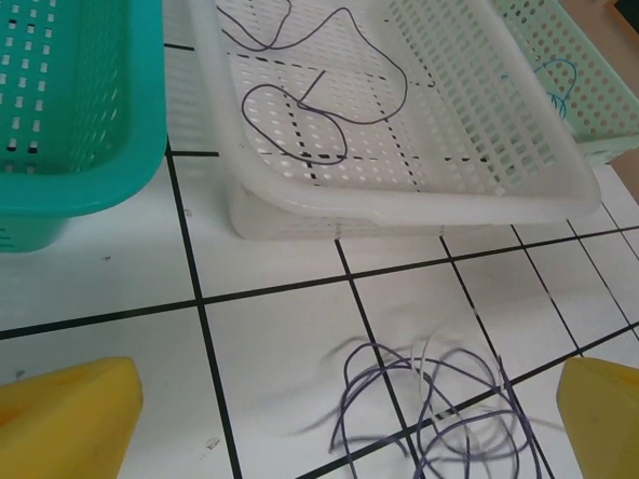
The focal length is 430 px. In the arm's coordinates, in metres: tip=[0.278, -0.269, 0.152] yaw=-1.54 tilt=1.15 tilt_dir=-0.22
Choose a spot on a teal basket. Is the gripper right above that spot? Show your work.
Teal basket: at (82, 84)
Going straight down, the gripper lands at: (197, 454)
Gap right in the picture ≈ -0.105 m
Gap up in the picture ≈ 0.174 m
Picture right, in the arm's axes = (cos(yaw), sin(yaw)) = (cos(-1.54), sin(-1.54)) = (0.031, -1.000)
Picture up, in the arm's axes = (-sin(yaw), cos(yaw)) = (1.000, 0.031)
Move = gap right × picture right + gap up × picture up = -0.105 × (0.031, -1.000) + 0.174 × (1.000, 0.031) = (0.171, 0.110) m
New position = tip + move = (0.278, -0.269) + (0.171, 0.110) = (0.449, -0.159) m
Length of the move = √(0.171² + 0.110²) = 0.203 m
Lined up (within 0.02 m)? 0.203 ≥ 0.02, so no
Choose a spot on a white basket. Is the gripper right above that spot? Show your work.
White basket: at (478, 150)
Going straight down, the gripper lands at: (197, 454)
Gap right in the picture ≈ 0.180 m
Gap up in the picture ≈ 0.238 m
Picture right, in the arm's axes = (cos(yaw), sin(yaw)) = (cos(-1.54), sin(-1.54)) = (0.031, -1.000)
Picture up, in the arm's axes = (-sin(yaw), cos(yaw)) = (1.000, 0.031)
Move = gap right × picture right + gap up × picture up = 0.180 × (0.031, -1.000) + 0.238 × (1.000, 0.031) = (0.244, -0.173) m
New position = tip + move = (0.278, -0.269) + (0.244, -0.173) = (0.522, -0.442) m
Length of the move = √(0.244² + (-0.173)²) = 0.299 m
Lined up (within 0.02 m)? 0.299 ≥ 0.02, so no
